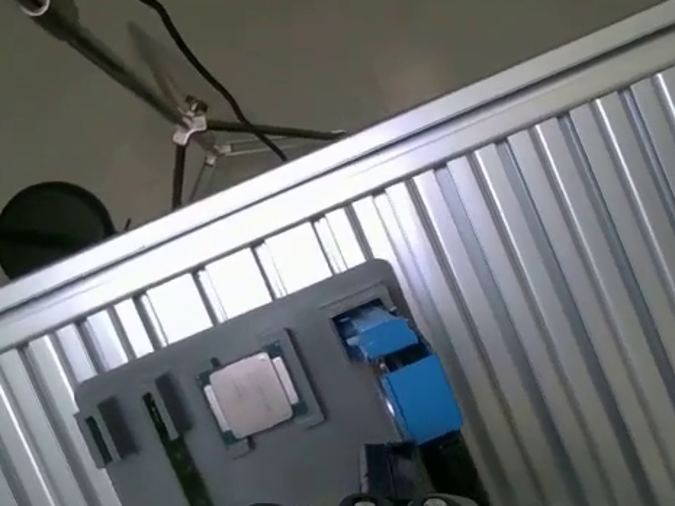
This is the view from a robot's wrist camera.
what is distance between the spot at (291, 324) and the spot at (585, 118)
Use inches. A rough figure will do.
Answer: 9 in.
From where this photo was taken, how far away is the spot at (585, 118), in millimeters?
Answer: 352 mm.
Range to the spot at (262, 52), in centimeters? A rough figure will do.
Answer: 117 cm.
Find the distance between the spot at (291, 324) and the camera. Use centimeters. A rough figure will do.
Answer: 34 cm.
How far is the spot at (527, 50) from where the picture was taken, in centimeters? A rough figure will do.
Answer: 117 cm.
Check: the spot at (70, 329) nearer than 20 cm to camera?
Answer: No.
